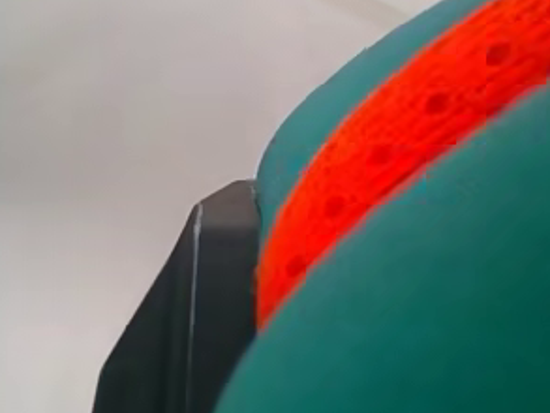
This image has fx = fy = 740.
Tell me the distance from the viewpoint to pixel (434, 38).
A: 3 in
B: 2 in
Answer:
A
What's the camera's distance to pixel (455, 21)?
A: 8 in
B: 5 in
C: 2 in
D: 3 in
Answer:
D
